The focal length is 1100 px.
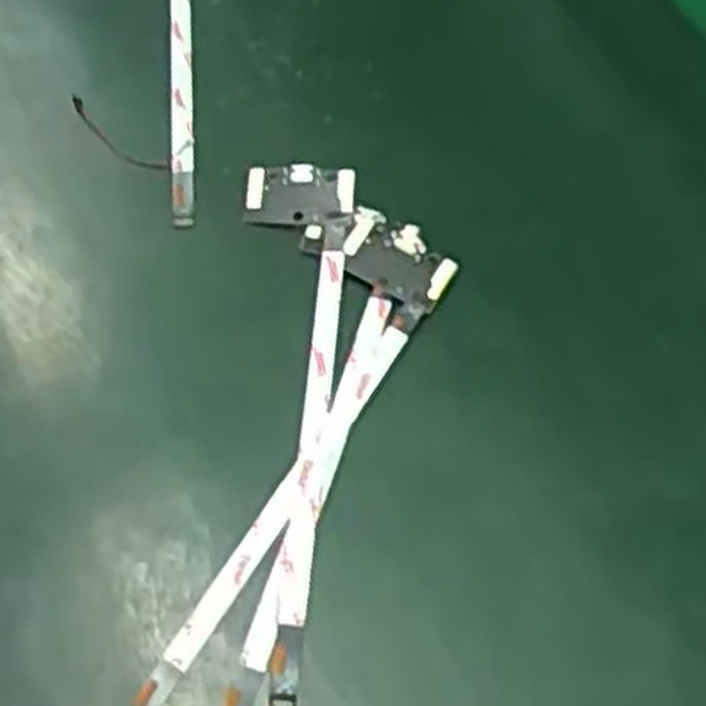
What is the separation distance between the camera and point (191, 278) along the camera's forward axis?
1.176 ft

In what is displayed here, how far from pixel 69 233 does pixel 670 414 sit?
203 millimetres

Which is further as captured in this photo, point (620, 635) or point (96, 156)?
point (96, 156)

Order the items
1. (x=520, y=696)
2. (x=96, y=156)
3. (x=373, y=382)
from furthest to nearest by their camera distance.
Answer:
(x=96, y=156), (x=373, y=382), (x=520, y=696)

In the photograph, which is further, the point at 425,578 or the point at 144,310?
the point at 144,310

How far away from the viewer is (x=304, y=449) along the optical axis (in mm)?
327

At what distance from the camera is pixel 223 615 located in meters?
0.304

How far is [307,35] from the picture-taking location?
41.5 centimetres

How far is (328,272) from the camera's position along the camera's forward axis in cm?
36.0

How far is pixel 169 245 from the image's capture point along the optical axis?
0.365 metres

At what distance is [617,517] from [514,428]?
3.9 centimetres

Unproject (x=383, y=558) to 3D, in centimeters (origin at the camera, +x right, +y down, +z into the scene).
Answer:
(0.8, 5.9, 32.0)

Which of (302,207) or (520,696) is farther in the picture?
(302,207)

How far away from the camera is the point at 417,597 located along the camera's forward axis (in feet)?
1.036

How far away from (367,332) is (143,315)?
73mm

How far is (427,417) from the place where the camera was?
34.0 centimetres

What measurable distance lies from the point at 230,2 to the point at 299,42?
36 millimetres

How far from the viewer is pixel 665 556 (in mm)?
330

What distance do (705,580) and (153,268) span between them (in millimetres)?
194

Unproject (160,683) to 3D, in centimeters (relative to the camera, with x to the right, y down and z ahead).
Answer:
(-5.1, 8.8, 29.2)

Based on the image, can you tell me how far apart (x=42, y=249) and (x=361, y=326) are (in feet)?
0.363

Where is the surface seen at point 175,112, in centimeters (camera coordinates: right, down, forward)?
(-6.4, -8.7, 38.8)

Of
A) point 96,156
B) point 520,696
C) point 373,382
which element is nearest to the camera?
point 520,696
